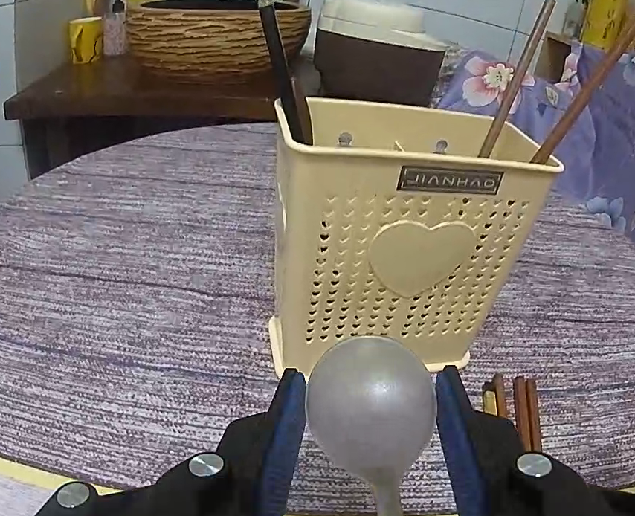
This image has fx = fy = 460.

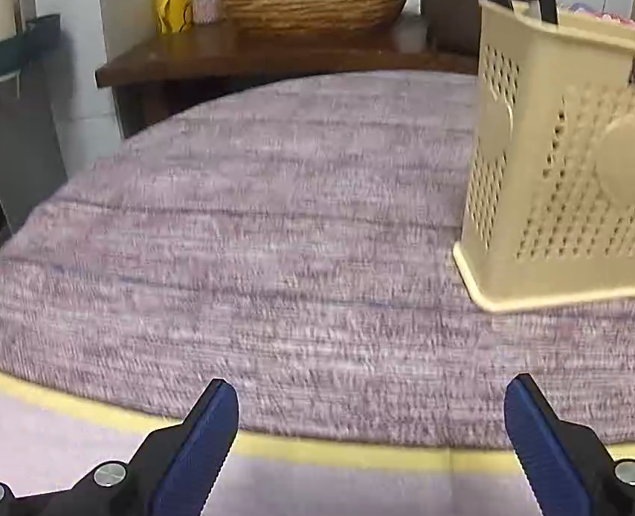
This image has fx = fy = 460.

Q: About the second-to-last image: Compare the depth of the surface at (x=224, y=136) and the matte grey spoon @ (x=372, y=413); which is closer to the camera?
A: matte grey spoon @ (x=372, y=413)
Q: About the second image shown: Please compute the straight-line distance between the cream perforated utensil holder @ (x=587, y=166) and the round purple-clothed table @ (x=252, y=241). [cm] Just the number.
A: 20.1
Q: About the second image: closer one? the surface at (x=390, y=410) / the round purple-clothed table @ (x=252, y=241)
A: surface at (x=390, y=410)
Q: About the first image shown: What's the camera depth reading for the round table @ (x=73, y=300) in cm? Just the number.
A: 30.4
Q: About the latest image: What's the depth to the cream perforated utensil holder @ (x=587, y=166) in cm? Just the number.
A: 17.6
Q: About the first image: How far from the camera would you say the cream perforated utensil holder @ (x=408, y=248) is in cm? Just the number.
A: 21.9
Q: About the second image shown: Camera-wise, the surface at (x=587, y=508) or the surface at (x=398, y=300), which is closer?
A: surface at (x=587, y=508)
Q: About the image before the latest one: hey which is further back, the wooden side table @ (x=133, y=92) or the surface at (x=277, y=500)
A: wooden side table @ (x=133, y=92)
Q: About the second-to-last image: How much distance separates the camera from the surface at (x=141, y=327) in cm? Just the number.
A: 29.3
